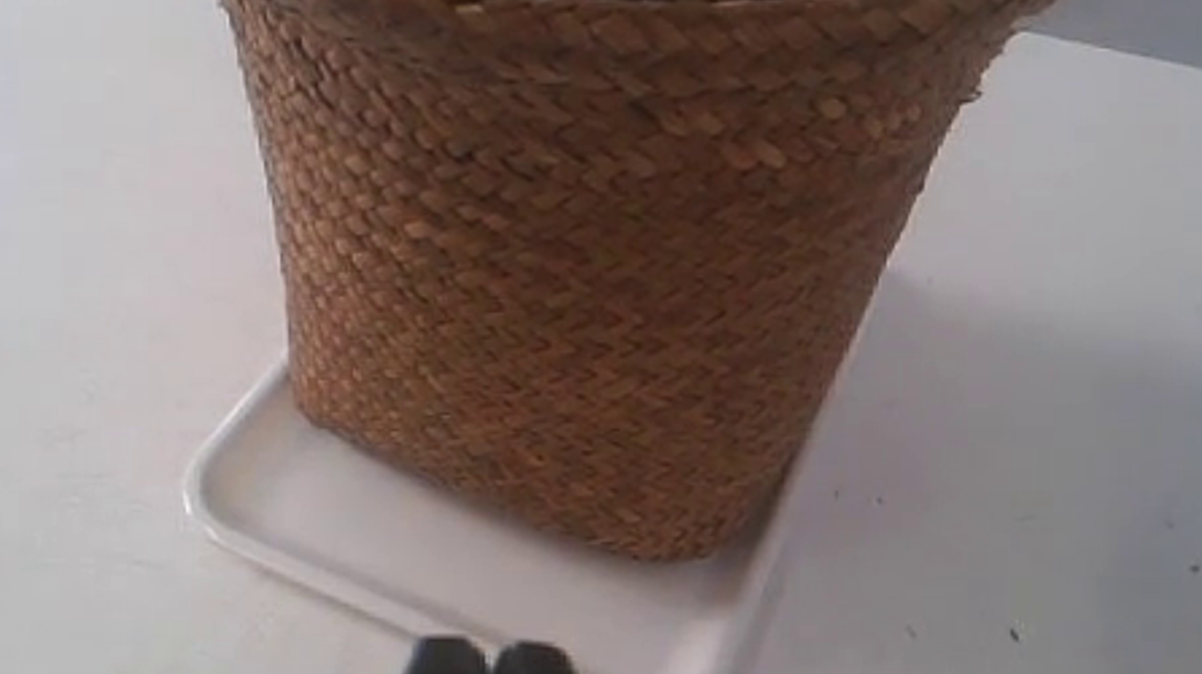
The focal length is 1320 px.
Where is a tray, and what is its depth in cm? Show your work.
Location: (443, 559)
Endpoints: (186, 506), (772, 593)
Size in pixels = √((772 − 186)² + (593 − 506)²) = 592 px
True size ≈ 19.8 cm
Depth = focal length × true size ÷ size in pixels = 1320 × 19.8 ÷ 592 = 44.1 cm
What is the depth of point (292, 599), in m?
0.429
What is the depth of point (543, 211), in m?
0.313
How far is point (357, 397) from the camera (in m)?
0.429
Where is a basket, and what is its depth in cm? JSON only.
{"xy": [631, 208], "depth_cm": 30.7}
